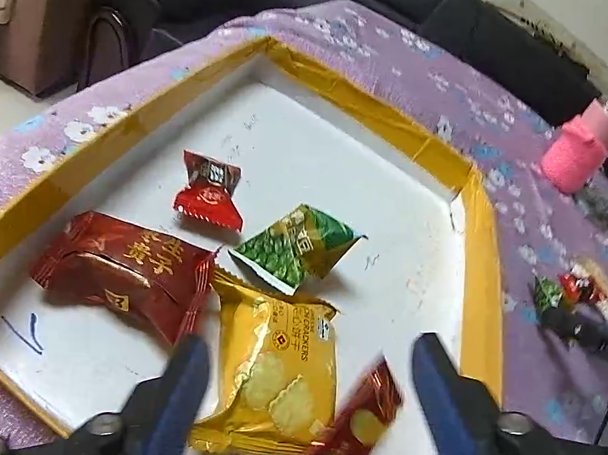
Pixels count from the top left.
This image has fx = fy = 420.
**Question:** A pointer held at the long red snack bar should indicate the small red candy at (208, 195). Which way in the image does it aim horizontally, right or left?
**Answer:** left

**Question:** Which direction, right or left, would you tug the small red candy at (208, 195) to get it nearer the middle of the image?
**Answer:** right

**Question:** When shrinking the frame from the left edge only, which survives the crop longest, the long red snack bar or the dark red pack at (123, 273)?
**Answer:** the long red snack bar

